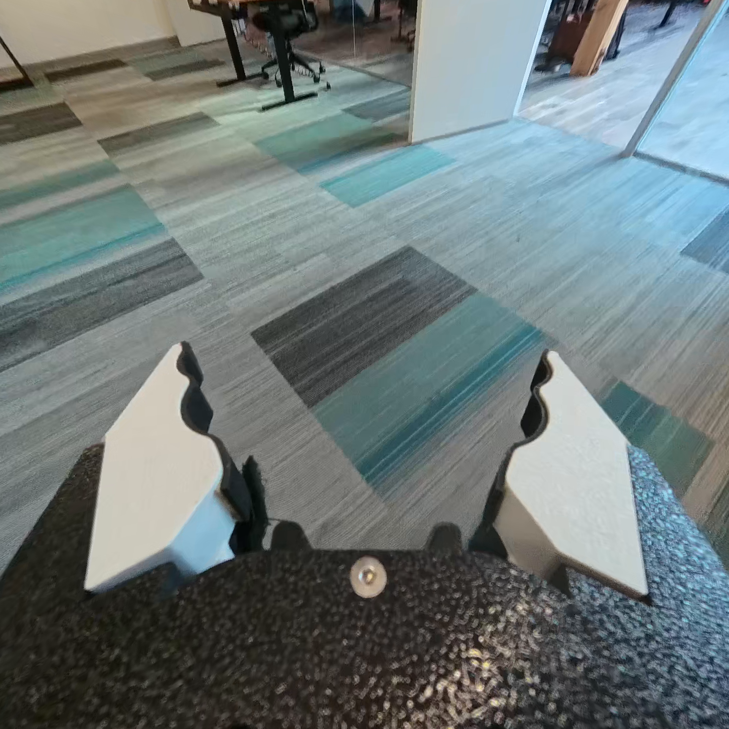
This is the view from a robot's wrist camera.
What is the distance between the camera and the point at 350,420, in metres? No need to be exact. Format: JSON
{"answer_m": 1.0}
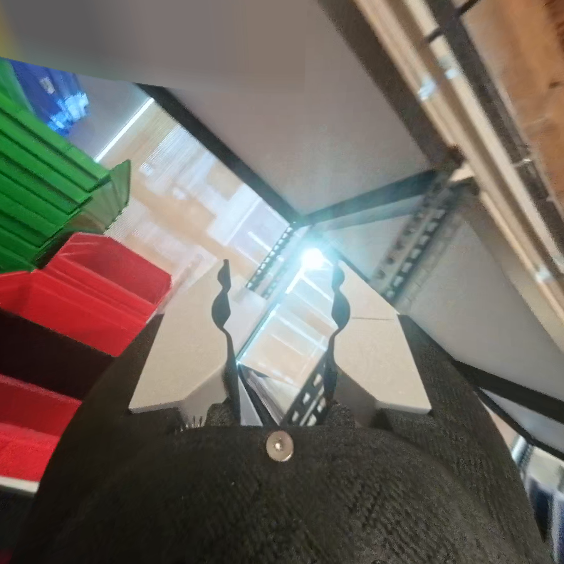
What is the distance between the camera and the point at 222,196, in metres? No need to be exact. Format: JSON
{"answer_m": 0.9}
